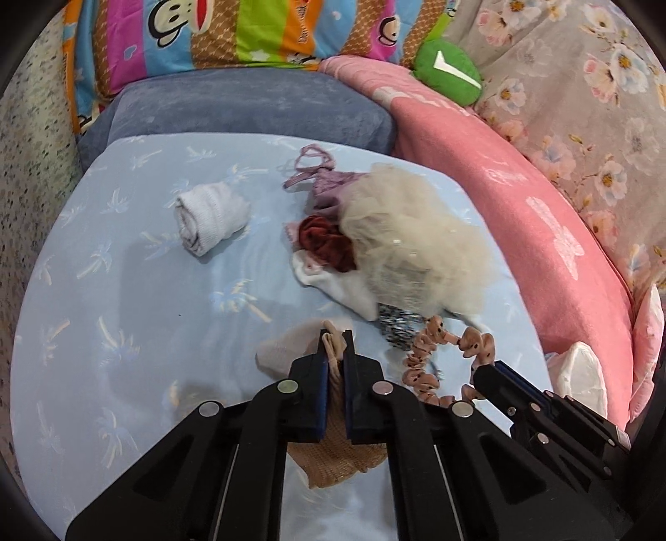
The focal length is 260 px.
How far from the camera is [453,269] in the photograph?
0.194 m

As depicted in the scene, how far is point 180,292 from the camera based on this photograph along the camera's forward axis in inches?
7.41

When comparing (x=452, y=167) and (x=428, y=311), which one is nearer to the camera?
(x=428, y=311)

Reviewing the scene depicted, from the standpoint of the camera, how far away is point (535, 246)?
15.78 inches

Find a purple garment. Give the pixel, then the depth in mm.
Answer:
[324,183], 253 mm

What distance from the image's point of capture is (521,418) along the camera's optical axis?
90 mm

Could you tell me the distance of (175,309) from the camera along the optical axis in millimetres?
179

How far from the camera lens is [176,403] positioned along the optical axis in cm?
14.2

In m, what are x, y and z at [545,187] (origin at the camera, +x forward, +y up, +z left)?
(0.653, 0.302, -0.737)

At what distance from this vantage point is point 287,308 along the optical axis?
0.212 meters

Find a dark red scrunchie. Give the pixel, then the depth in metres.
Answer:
(329, 241), 0.202 metres

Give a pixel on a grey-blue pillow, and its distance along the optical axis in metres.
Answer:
[249,107], 0.413 metres

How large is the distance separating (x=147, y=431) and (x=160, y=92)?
0.646 m

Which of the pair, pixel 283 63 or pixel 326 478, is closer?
pixel 326 478

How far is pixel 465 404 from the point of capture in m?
0.066

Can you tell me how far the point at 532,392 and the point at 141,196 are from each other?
0.398 m

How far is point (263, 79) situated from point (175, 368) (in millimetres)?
743

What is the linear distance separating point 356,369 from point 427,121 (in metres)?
0.653

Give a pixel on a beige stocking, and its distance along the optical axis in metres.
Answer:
(337, 457), 0.087 metres

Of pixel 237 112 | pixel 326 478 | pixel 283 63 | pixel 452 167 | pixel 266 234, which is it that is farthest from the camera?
pixel 283 63

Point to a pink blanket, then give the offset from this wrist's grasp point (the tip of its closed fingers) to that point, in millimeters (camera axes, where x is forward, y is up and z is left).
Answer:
[520, 216], offset (287, 148, -370)

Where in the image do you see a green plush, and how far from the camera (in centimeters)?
[449,71], 79.3 centimeters

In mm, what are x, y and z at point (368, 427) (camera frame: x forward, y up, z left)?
(63, -44, -8)
